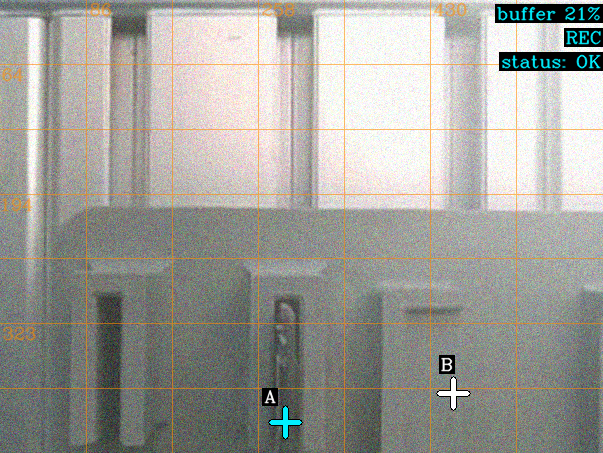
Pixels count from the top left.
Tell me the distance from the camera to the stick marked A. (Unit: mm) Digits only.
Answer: 170
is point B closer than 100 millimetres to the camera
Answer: no
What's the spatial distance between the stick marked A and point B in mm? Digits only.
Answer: 39
